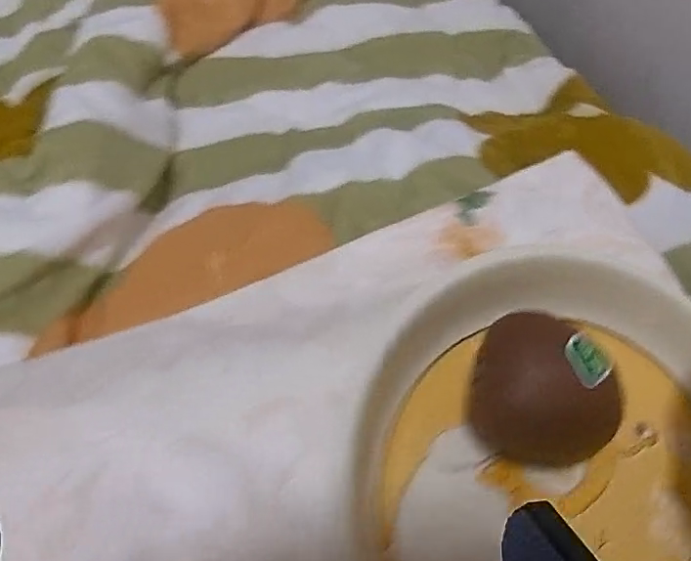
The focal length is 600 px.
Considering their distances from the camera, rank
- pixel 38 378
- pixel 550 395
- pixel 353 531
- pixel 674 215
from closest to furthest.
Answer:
pixel 353 531 < pixel 550 395 < pixel 38 378 < pixel 674 215

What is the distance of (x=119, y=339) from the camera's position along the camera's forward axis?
24.7 centimetres

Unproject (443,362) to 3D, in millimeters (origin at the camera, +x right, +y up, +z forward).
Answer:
(38, -31, 229)

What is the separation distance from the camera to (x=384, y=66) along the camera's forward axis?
64.9 cm

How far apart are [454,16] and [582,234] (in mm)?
527

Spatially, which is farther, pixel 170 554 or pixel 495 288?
pixel 495 288

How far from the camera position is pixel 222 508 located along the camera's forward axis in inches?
7.68

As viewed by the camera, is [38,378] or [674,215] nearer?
[38,378]

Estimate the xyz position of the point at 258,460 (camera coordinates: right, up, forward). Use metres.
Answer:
(-0.030, -0.064, 0.207)

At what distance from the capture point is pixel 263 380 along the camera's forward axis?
0.739 feet

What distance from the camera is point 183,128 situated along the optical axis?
57.5 centimetres

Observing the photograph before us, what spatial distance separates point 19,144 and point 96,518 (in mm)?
400

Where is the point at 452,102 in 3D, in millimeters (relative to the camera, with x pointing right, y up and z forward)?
(117, 191, 621)

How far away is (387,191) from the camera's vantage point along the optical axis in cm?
47.5

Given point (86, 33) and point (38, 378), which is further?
point (86, 33)

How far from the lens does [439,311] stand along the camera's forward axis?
0.717ft

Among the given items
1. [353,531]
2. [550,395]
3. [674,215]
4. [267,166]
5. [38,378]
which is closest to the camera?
[353,531]

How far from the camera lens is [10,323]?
36.8 cm

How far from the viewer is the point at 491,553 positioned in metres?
0.194

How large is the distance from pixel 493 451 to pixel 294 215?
290 mm

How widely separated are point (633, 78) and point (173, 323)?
0.794 meters

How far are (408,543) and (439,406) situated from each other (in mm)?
53

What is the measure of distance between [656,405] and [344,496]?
0.499 feet
